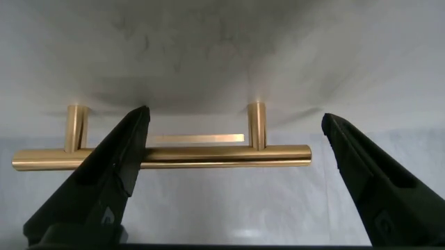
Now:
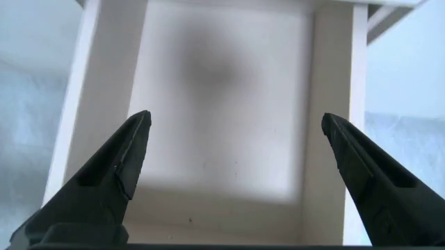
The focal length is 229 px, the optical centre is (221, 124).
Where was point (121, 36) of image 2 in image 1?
out of view
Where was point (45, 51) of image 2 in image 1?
out of view
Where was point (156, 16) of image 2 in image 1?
out of view
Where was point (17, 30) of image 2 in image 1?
out of view
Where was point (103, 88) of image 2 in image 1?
out of view
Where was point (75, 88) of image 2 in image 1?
out of view
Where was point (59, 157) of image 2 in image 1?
out of view
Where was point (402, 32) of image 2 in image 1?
out of view
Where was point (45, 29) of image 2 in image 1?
out of view
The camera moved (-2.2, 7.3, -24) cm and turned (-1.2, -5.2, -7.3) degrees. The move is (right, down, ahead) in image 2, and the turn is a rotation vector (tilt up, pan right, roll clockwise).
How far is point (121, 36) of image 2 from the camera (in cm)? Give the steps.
Same point in image 1: out of view, so can't triangulate
Estimated depth ≈ 35.4 cm
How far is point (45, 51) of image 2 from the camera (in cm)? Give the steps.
Same point in image 1: out of view, so can't triangulate
Estimated depth ≈ 47.0 cm
